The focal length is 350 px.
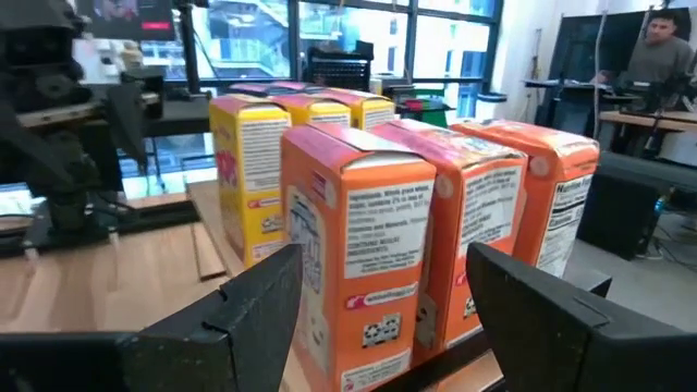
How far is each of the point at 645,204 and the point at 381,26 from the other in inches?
114.61

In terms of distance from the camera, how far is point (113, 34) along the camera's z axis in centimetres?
101.9

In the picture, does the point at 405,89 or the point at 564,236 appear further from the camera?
the point at 405,89

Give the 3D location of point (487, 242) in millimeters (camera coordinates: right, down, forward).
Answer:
(59, 21, 158)

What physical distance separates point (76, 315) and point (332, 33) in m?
3.637

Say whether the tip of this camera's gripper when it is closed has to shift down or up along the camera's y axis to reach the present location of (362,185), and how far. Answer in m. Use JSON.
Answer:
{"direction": "up", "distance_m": 0.022}

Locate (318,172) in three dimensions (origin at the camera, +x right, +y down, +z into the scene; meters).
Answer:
(-0.014, -0.009, 0.134)

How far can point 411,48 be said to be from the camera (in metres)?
3.995

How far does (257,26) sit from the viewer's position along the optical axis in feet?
10.838

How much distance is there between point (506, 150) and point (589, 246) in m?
2.723

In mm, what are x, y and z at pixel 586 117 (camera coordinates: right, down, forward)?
(1831, -624, 2766)

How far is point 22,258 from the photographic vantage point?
1.770ft

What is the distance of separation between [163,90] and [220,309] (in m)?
0.359

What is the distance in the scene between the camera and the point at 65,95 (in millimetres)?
294

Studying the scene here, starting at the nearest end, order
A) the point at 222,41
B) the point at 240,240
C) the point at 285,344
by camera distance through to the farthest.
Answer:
the point at 285,344 < the point at 240,240 < the point at 222,41

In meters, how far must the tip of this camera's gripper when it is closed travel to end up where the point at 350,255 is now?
0.022

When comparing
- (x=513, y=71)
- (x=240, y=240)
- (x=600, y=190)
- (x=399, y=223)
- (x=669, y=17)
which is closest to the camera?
(x=399, y=223)

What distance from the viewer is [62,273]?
508mm

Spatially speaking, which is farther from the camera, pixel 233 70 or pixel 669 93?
pixel 233 70

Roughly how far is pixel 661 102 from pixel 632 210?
2.593 feet

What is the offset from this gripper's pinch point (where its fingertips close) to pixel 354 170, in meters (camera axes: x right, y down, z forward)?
(-0.011, -0.027, 0.012)

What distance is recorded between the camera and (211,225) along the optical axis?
0.347 m

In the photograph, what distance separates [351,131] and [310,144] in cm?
2.2

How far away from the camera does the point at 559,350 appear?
64 millimetres

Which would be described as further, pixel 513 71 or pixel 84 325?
pixel 513 71

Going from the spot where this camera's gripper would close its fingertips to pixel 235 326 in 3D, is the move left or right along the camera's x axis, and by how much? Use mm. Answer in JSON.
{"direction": "left", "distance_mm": 31}

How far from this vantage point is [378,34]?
379.8 cm
